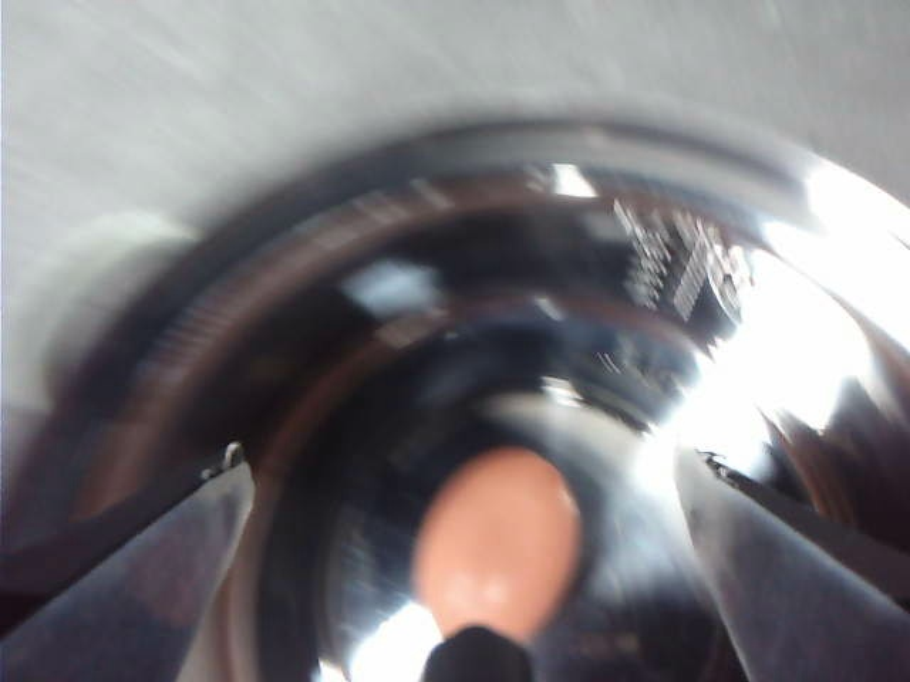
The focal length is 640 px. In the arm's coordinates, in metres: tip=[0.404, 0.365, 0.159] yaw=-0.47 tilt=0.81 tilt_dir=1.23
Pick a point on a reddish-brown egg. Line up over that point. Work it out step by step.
Reddish-brown egg: pixel (498, 540)
Going straight down, the gripper lands at: (486, 503)
Error right in the picture ≈ 0.004 m
Error up in the picture ≈ -0.009 m
Picture right, in the arm's axes = (cos(yaw), sin(yaw)) = (cos(-0.47), sin(-0.47)) = (0.892, -0.453)
Picture up, in the arm's axes = (-sin(yaw), cos(yaw)) = (0.453, 0.892)
Move = error right × picture right + error up × picture up = 0.004 × (0.892, -0.453) + (-0.009) × (0.453, 0.892) = (-0.001, -0.010) m
Goal = tip + move = (0.404, 0.365) + (-0.001, -0.010) = (0.403, 0.355) m
Distance to move = √((-0.001)² + (-0.010)²) = 0.010 m
Lined up to begin with (within 0.02 m)? 0.010 < 0.02, so yes
